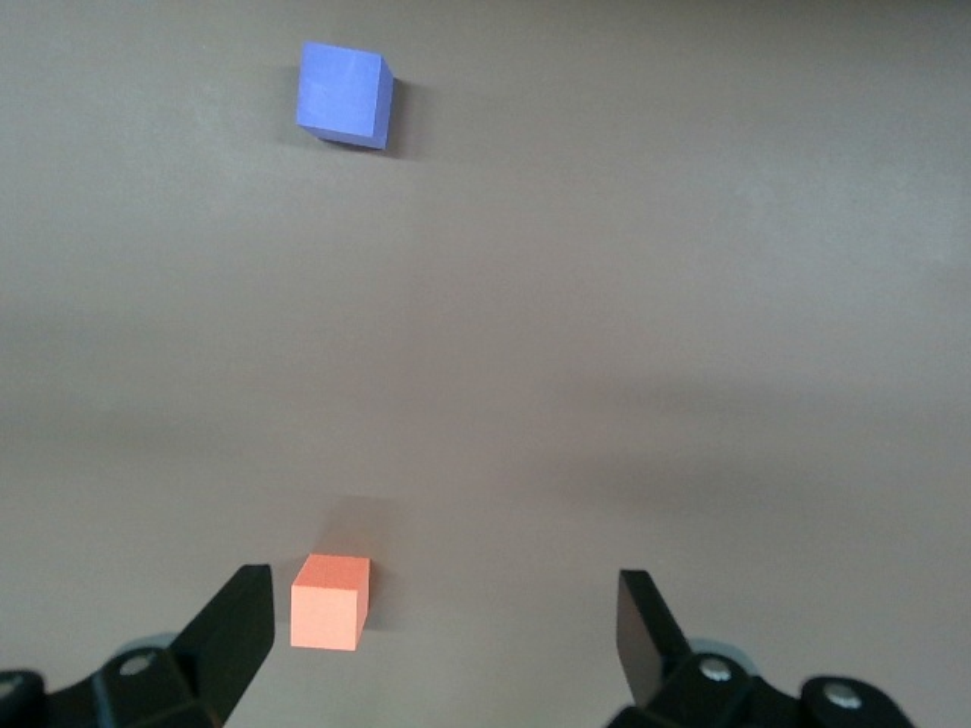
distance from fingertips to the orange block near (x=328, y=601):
42.6 centimeters
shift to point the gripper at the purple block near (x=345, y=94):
left by 9.6 centimeters, then up by 23.2 centimeters
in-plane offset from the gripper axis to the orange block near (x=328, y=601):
left by 13.3 centimeters, then down by 19.8 centimeters
